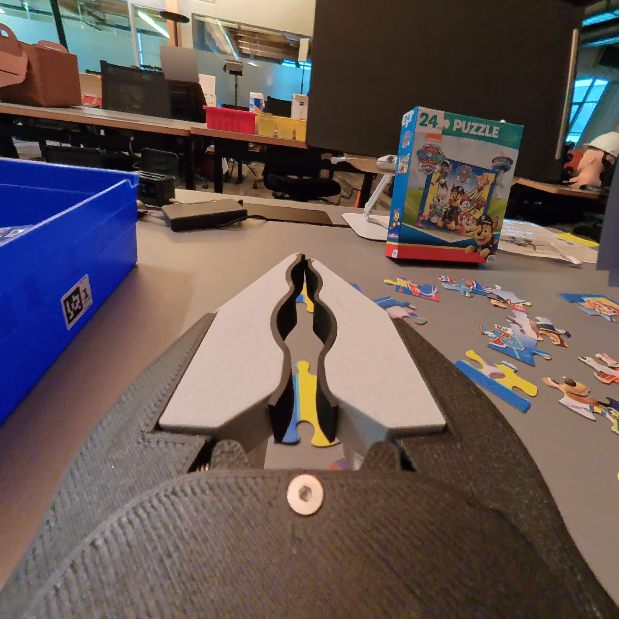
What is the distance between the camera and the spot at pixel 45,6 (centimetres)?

436

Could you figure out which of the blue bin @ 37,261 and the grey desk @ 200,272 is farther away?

grey desk

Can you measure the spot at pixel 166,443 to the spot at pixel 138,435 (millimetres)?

7

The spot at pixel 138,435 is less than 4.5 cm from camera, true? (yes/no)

No.

